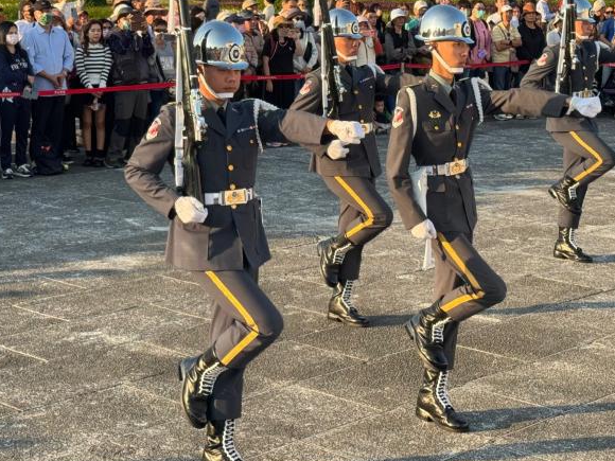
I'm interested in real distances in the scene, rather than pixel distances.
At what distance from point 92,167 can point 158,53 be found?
1896 millimetres

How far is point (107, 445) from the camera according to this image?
708 centimetres

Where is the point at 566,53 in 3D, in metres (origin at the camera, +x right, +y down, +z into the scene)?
(2.27, -1.55, 12.01)

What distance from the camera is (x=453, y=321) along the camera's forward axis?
25.3 ft

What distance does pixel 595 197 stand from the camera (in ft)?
47.9

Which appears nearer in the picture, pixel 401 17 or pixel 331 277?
pixel 331 277

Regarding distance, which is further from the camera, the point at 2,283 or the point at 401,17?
the point at 401,17

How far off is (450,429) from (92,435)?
6.31 feet

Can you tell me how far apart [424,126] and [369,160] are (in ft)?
6.02

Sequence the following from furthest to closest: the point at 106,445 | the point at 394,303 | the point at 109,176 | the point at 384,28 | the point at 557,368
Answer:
the point at 384,28 > the point at 109,176 > the point at 394,303 > the point at 557,368 > the point at 106,445

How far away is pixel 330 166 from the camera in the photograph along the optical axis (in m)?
9.71

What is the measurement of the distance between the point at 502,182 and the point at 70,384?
330 inches

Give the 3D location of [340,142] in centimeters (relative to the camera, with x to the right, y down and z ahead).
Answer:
(16, -43, 665)

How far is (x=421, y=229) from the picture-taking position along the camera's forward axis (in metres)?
7.58

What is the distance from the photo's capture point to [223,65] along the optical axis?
22.0ft

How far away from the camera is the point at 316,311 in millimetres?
9929

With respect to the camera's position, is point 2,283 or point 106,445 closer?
point 106,445

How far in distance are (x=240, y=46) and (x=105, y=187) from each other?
8.56m

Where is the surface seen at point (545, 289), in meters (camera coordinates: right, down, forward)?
(1.84, 0.46, 10.60)

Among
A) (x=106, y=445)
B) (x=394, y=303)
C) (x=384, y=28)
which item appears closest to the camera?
(x=106, y=445)

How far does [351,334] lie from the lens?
9.33m

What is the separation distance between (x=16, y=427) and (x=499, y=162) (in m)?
10.7

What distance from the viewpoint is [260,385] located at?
26.7 feet
